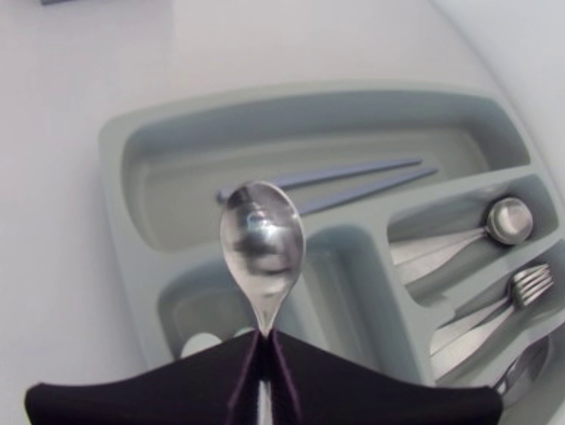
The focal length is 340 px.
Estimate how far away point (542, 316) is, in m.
0.209
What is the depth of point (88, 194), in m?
0.173
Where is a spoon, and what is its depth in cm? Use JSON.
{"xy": [261, 224], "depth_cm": 9.7}
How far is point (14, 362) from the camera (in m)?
0.132
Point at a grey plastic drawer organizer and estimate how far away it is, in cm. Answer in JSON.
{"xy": [185, 148], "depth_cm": 18.9}
